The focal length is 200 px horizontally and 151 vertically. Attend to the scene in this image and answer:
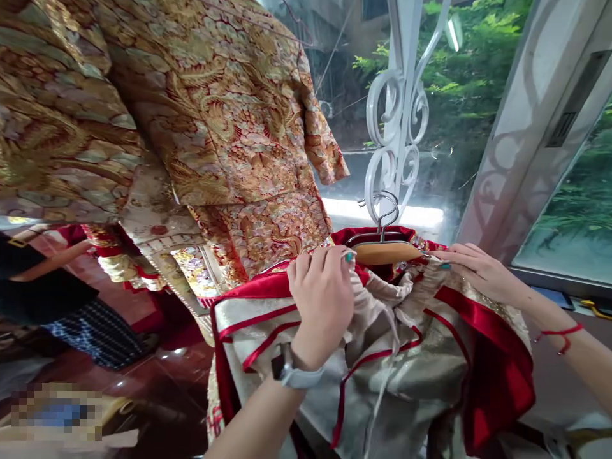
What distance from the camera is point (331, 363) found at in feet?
1.05

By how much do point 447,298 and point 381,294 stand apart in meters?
0.12

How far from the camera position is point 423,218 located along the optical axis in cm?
104.2

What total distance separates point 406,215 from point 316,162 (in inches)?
28.19

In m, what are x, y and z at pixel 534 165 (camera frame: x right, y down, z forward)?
(0.500, -0.186, 0.368)

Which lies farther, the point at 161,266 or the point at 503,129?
the point at 161,266

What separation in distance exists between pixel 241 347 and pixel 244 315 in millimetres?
52

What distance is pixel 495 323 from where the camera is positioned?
0.24 metres

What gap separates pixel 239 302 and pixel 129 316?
7.278 feet

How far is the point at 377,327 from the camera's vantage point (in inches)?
13.66

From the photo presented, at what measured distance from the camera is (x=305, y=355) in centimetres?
21.0

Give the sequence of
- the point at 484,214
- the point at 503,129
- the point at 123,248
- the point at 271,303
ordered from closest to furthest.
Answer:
the point at 271,303 → the point at 503,129 → the point at 484,214 → the point at 123,248

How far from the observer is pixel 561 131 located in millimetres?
316

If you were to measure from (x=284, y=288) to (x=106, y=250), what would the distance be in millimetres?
546

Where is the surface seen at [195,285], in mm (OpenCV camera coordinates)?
(-310, 213, 654)

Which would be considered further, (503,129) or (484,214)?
(484,214)

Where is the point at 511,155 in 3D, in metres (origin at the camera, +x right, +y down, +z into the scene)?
(0.458, -0.220, 0.384)

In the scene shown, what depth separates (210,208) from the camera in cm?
44.9

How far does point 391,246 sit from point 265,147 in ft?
1.25

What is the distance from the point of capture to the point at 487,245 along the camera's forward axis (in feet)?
1.74

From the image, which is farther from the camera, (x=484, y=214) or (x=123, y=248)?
(x=123, y=248)

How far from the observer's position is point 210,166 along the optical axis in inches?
15.63

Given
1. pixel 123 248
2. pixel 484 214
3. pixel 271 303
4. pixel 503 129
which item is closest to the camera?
pixel 271 303
